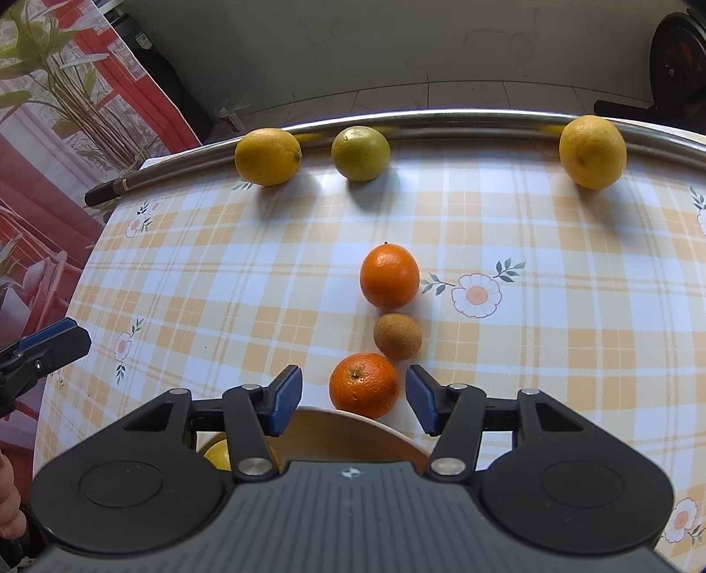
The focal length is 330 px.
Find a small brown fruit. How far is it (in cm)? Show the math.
Location: (396, 333)
Edges: (373, 336), (422, 336)
Apparent span = 422 - 373 = 49 px
Physical span ≈ 2.7 cm
Depth = focal length × physical span / apparent span = 330 × 2.7 / 49 = 18.2 cm
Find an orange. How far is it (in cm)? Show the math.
Location: (364, 386)
Edges: (332, 374), (398, 393)
Apparent span = √((398 - 332)² + (393 - 374)²) = 69 px
Physical span ≈ 3.6 cm
Depth = focal length × physical span / apparent span = 330 × 3.6 / 69 = 17.2 cm
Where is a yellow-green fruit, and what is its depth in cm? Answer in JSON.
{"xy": [358, 150], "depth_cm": 23.5}
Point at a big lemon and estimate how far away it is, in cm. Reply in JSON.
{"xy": [591, 146], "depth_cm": 16.0}
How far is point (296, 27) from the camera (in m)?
0.948
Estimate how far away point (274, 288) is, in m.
0.242
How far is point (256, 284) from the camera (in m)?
0.249
